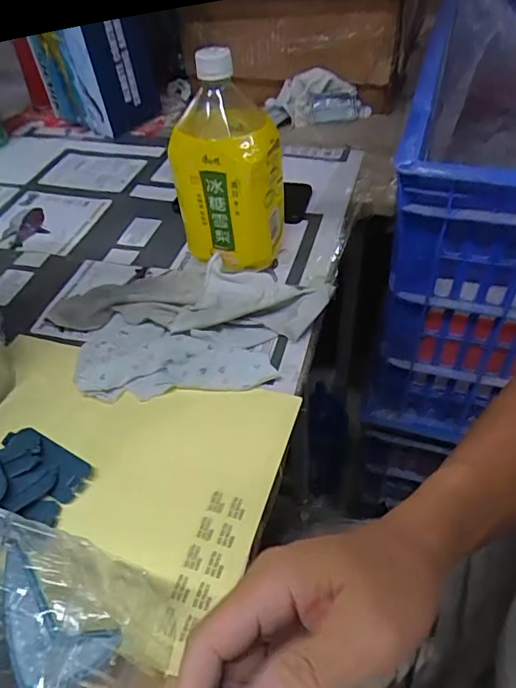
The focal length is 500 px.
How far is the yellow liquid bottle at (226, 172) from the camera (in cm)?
47.9
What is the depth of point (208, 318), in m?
0.455
